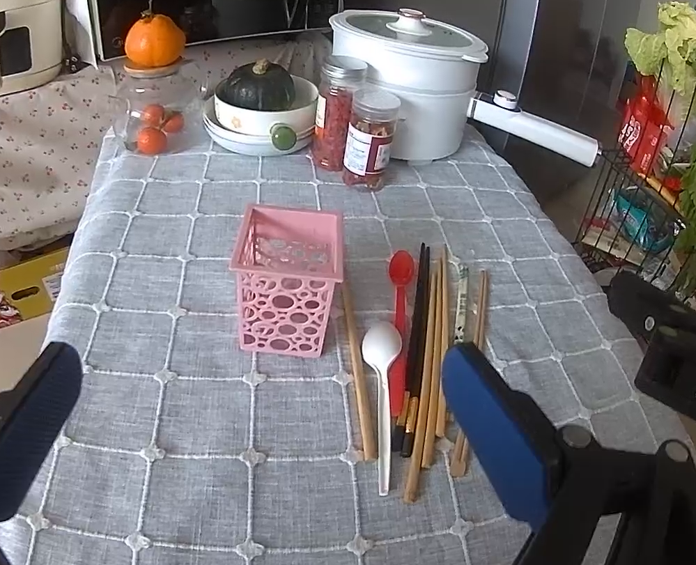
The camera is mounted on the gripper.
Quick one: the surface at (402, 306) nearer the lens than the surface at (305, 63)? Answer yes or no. Yes
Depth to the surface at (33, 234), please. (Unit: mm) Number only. 568
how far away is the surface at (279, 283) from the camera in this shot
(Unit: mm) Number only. 291
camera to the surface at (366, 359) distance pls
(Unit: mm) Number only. 352
